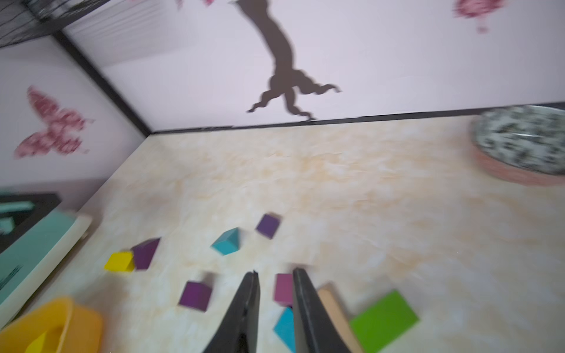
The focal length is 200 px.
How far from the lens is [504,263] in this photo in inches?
8.74

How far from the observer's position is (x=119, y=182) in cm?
58.1

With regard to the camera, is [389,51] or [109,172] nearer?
[389,51]

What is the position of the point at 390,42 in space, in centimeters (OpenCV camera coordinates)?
(21.5, -22.2, 36.9)

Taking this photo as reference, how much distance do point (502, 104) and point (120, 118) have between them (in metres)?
1.027

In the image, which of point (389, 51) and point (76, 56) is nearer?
point (389, 51)

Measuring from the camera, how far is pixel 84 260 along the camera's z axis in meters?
0.418

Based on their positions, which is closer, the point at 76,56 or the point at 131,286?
the point at 131,286

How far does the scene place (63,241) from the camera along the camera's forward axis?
424 millimetres

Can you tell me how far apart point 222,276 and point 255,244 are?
67 mm

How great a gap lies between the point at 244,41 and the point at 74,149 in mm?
590

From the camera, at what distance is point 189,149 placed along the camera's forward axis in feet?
1.909

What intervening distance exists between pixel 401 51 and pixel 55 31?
82.3 centimetres

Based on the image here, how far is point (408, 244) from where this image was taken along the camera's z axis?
0.262 meters

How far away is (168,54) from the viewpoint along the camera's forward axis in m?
0.508

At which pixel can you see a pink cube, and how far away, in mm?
(284, 288), 244 mm

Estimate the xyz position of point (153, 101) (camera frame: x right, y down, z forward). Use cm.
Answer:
(-39.3, -20.4, 64.1)

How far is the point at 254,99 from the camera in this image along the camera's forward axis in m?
0.532
